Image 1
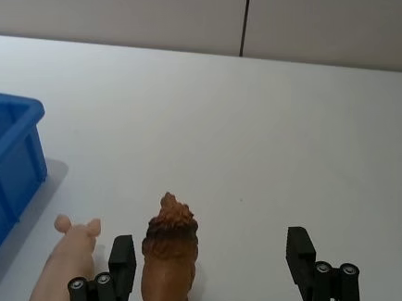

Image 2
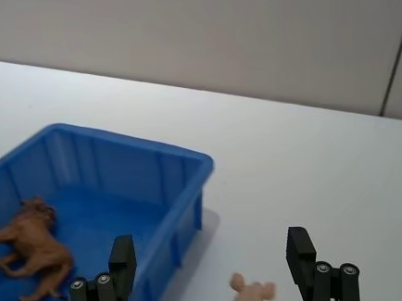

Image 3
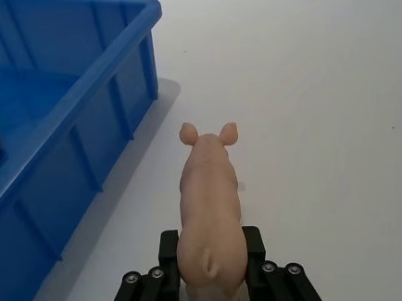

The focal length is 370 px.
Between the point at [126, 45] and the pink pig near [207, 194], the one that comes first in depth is the pink pig near [207, 194].
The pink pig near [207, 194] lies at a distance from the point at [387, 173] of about 5 in.
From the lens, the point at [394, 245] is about 8 in away.
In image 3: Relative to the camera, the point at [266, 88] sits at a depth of 12 in.
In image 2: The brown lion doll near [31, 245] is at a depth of 11 in.
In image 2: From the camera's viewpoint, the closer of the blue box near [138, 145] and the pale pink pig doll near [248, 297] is the pale pink pig doll.
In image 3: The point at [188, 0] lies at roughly 16 in from the camera.
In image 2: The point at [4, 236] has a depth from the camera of 12 in.
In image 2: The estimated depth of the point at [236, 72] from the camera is 22 in.
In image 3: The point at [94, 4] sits 10 in from the camera.
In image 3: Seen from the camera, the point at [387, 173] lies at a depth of 9 in.
